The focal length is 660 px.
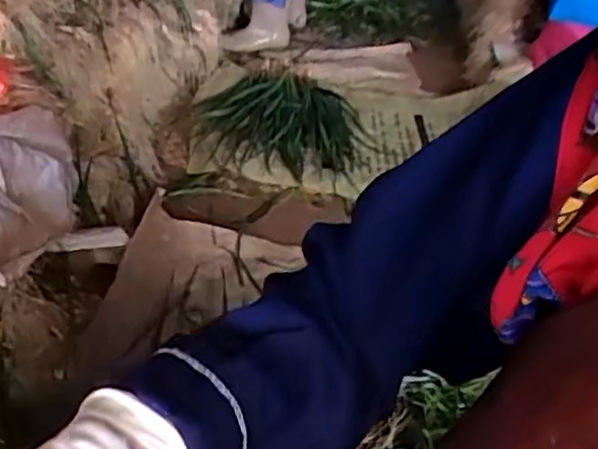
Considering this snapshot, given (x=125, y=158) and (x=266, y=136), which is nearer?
(x=125, y=158)

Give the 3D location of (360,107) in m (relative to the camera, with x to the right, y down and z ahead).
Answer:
(0.184, -0.351, 1.981)

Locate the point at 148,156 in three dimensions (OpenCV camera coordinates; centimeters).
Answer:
(-32.0, -14.6, 139.0)

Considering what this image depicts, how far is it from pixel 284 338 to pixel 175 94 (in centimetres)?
137.0

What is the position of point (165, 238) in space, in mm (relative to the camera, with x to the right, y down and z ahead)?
(-252, 27, 1228)

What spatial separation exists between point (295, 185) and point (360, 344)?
1.20 meters

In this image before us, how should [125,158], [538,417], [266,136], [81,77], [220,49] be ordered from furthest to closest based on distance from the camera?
[220,49], [266,136], [125,158], [81,77], [538,417]

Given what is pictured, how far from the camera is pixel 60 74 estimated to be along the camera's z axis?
39.51 inches

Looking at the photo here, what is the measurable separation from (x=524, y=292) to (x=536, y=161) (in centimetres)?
5.2

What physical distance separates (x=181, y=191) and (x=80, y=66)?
0.40 metres

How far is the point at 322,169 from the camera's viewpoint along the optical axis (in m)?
1.60

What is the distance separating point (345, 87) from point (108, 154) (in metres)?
1.05

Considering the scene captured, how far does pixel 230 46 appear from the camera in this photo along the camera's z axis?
217.8cm

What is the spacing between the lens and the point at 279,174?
156.6cm

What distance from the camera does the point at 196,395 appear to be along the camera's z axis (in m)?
0.30

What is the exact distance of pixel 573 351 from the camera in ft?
0.76

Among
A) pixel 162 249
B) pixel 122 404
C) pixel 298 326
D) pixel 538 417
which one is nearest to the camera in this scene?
pixel 538 417

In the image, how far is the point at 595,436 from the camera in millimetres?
210

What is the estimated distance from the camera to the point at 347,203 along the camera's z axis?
5.158ft

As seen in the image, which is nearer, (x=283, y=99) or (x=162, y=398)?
(x=162, y=398)

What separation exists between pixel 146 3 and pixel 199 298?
2.147 feet

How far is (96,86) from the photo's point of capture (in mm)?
1136

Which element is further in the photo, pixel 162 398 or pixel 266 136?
pixel 266 136
